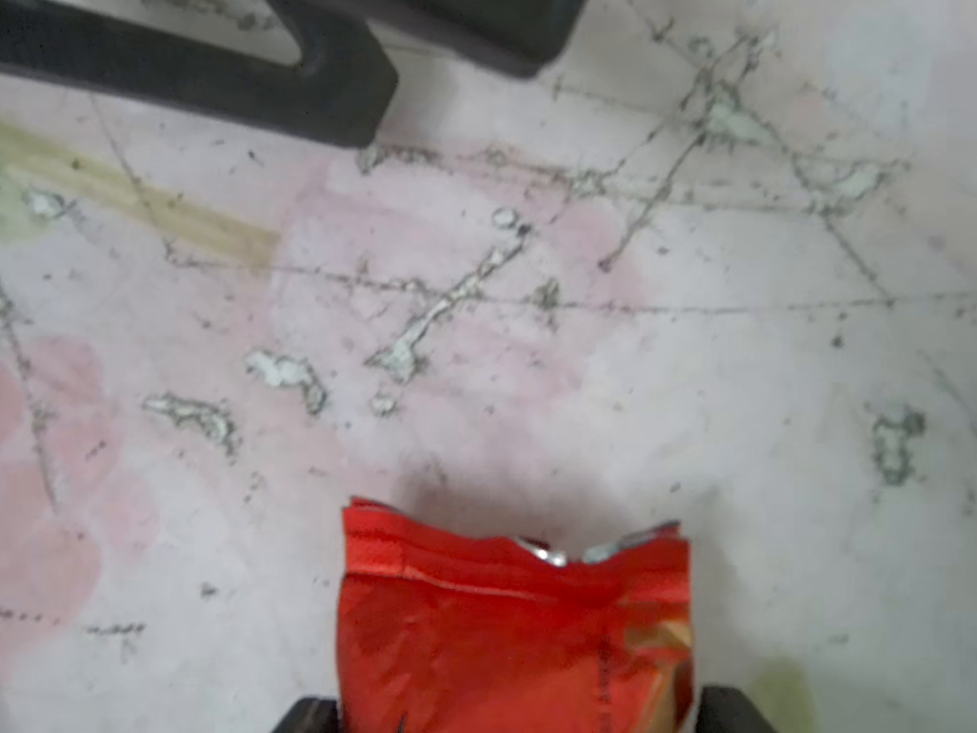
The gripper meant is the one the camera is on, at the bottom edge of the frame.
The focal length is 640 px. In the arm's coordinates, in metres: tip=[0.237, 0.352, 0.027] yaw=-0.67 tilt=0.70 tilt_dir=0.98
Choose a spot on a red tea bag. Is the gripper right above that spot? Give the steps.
Red tea bag: at (512, 655)
Spot straight below the gripper: (514, 726)
Gap right in the picture ≈ 0.000 m
Gap up in the picture ≈ 0.011 m
Picture right, in the arm's axes = (cos(yaw), sin(yaw)) = (cos(-0.67), sin(-0.67)) = (0.784, -0.621)
Picture up, in the arm's axes = (-sin(yaw), cos(yaw)) = (0.621, 0.784)
Move = gap right · picture right + gap up · picture up = 0.000 · (0.784, -0.621) + 0.011 · (0.621, 0.784) = (0.007, 0.009) m
Target = tip + move = (0.237, 0.352) + (0.007, 0.009) = (0.244, 0.361) m
Distance to move = √(0.007² + 0.009²) = 0.011 m
Lined up (within 0.02 m)? 0.011 < 0.02, so yes
